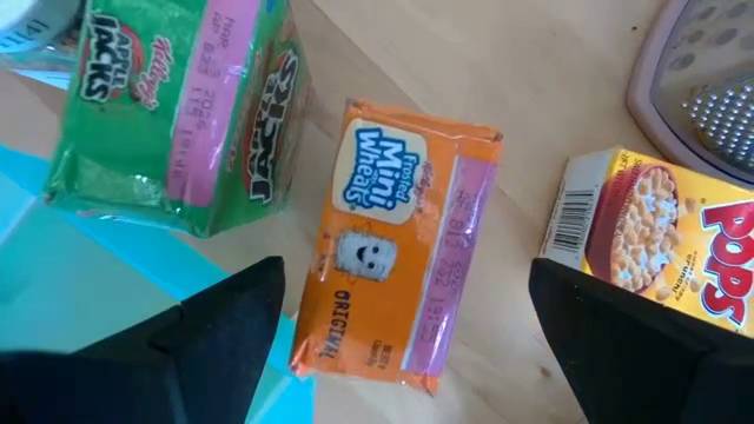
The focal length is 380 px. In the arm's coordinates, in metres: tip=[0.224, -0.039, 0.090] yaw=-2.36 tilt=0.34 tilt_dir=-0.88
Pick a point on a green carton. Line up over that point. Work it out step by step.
Green carton: pixel (178, 112)
Going straight down, the gripper lands at: (412, 274)
Error right in the picture: about -0.056 m
Error up in the picture: about 0.040 m
Picture right, in the arm's axes = (cos(yaw), sin(yaw)) = (cos(-2.36), sin(-2.36)) = (-0.710, -0.704)
Picture up, in the arm's axes = (-sin(yaw), cos(yaw)) = (0.704, -0.710)
Move = error right * picture right + error up * picture up = -0.056 * (-0.710, -0.704) + 0.040 * (0.704, -0.710) = (0.068, 0.011) m
Goal = tip + move = (0.224, -0.039) + (0.068, 0.011) = (0.292, -0.028) m
Length of the move = sqrt(0.068^2 + 0.011^2) = 0.069 m
Lined up before the move (within 0.02 m)? 0.069 >= 0.02, so no
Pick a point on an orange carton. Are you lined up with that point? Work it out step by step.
Orange carton: pixel (389, 277)
Going straight down, the gripper lands at: (412, 274)
Error right in the picture: about -0.008 m
Error up in the picture: about 0.002 m
Picture right, in the arm's axes = (cos(yaw), sin(yaw)) = (cos(-2.36), sin(-2.36)) = (-0.710, -0.704)
Picture up, in the arm's axes = (-sin(yaw), cos(yaw)) = (0.704, -0.710)
Move = error right * picture right + error up * picture up = -0.008 * (-0.710, -0.704) + 0.002 * (0.704, -0.710) = (0.007, 0.004) m
Goal = tip + move = (0.224, -0.039) + (0.007, 0.004) = (0.231, -0.035) m
Length of the move = sqrt(0.007^2 + 0.004^2) = 0.008 m
Lined up (within 0.02 m)? 0.008 < 0.02, so yes
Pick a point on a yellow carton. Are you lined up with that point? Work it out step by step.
Yellow carton: pixel (660, 240)
Going straight down, the gripper lands at: (412, 274)
Error right in the picture: about 0.126 m
Error up in the picture: about 0.002 m
Picture right, in the arm's axes = (cos(yaw), sin(yaw)) = (cos(-2.36), sin(-2.36)) = (-0.710, -0.704)
Picture up, in the arm's axes = (-sin(yaw), cos(yaw)) = (0.704, -0.710)
Move = error right * picture right + error up * picture up = 0.126 * (-0.710, -0.704) + 0.002 * (0.704, -0.710) = (-0.088, -0.090) m
Goal = tip + move = (0.224, -0.039) + (-0.088, -0.090) = (0.136, -0.129) m
Length of the move = sqrt((-0.088)^2 + (-0.090)^2) = 0.126 m
Lined up (within 0.02 m)? 0.126 >= 0.02, so no
